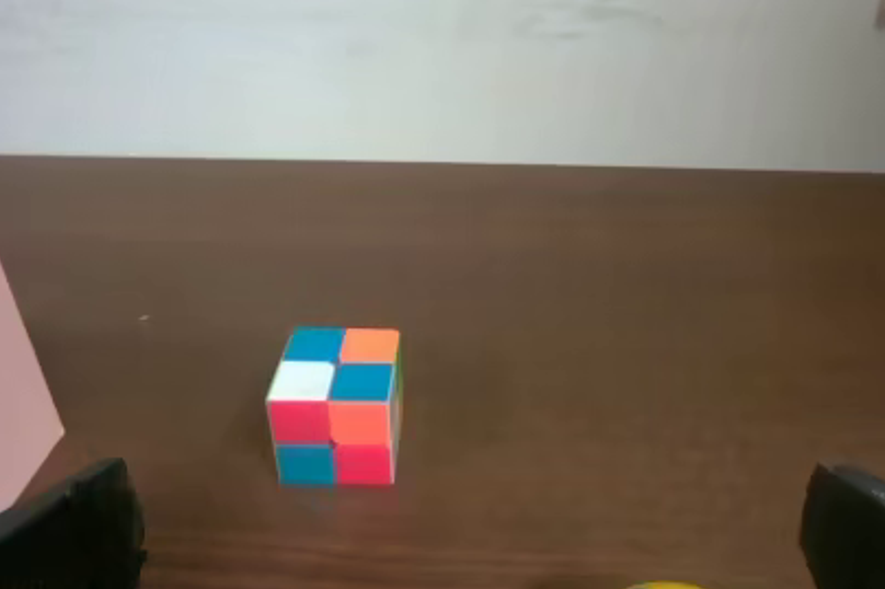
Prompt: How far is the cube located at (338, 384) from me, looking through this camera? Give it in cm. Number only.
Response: 29

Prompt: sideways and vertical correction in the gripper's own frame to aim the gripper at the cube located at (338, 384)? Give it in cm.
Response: 6 to the left / 11 down

